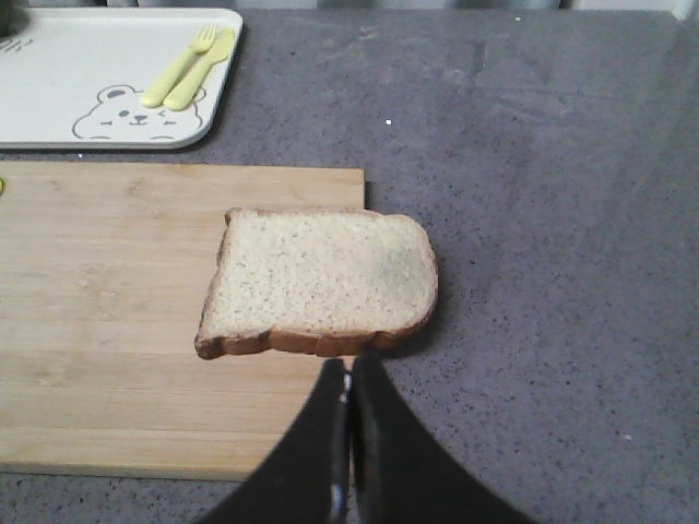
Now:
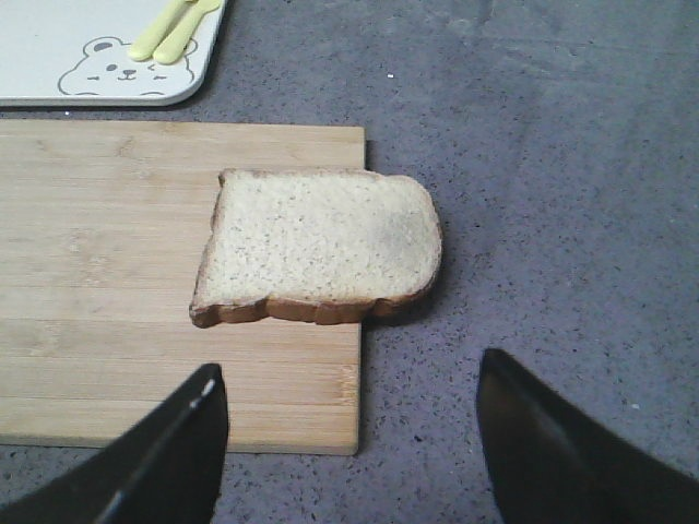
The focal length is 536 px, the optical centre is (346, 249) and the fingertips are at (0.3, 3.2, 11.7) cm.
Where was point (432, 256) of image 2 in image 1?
[429, 290]
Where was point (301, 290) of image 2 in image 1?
[303, 323]
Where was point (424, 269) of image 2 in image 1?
[421, 303]
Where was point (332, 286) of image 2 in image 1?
[333, 319]
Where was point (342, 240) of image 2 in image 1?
[342, 276]
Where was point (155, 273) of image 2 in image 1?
[162, 307]
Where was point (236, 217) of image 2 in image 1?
[241, 254]
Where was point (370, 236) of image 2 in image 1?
[369, 271]
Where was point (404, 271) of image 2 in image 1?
[402, 305]
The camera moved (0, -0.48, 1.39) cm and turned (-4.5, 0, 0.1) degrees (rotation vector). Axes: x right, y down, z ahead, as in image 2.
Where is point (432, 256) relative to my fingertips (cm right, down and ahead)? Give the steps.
In image 1: (429, 290)
Lens distortion: small
Corrected for the turn = (429, 290) rotated by (4.5, 0, -0.1) degrees = (429, 248)
Disparity in y = 248 − 256 = -8 px, too small to triangulate
Depth by eye ≈ 30.6 cm
Right of the camera = (x − centre x) × depth / focal length = (432 − 346) × 30.6 / 536 = 4.9 cm
Down from the camera = (y − centre y) × depth / focal length = (256 − 249) × 30.6 / 536 = 0.4 cm
From the fingertips = (right, down, depth) − fingertips = (4.9, 0.4, 30.6) − (0.3, 3.2, 11.7) = (4.6, -2.8, 18.9) cm
Is that point where the fingertips would close? no
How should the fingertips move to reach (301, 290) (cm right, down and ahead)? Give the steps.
In image 1: (303, 323)
Lens distortion: small
Corrected for the turn = (303, 323) rotated by (4.5, 0, -0.1) degrees = (303, 281)
Disparity in y = 281 − 290 = -9 px, too small to triangulate
Depth by eye ≈ 29.1 cm
Right of the camera = (x − centre x) × depth / focal length = (301 − 346) × 29.1 / 536 = -2.4 cm
Down from the camera = (y − centre y) × depth / focal length = (290 − 249) × 29.1 / 536 = 2.2 cm
From the fingertips = (right, down, depth) − fingertips = (-2.4, 2.2, 29.1) − (0.3, 3.2, 11.7) = (-2.7, -1.0, 17.4) cm
Is that point where the fingertips would close? no
